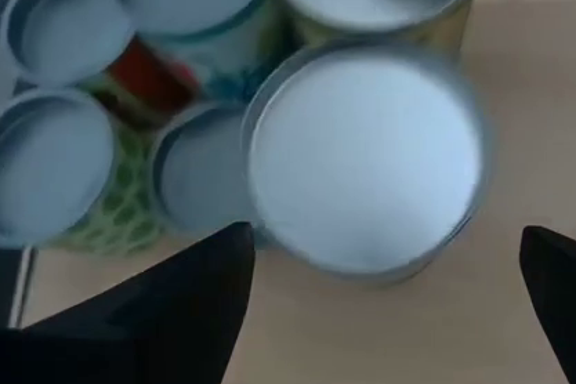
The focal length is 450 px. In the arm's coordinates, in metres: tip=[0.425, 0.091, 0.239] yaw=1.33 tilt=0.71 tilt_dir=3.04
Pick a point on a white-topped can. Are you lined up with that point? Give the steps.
White-topped can: pixel (365, 160)
Spot straight below the gripper: (399, 252)
Offset right in the image ≈ -0.008 m
Offset up in the image ≈ 0.024 m
Image right, in the arm's axes = (cos(yaw), sin(yaw)) = (cos(1.33), sin(1.33)) = (0.238, 0.971)
Image up, in the arm's axes = (-sin(yaw), cos(yaw)) = (-0.971, 0.238)
Move = offset right · image right + offset up · image up = -0.008 · (0.238, 0.971) + 0.024 · (-0.971, 0.238) = (-0.025, -0.002) m
New position = tip + move = (0.425, 0.091) + (-0.025, -0.002) = (0.400, 0.089) m
Length of the move = √((-0.025)² + (-0.002)²) = 0.025 m
Lined up (within 0.02 m)? 0.025 ≥ 0.02, so no
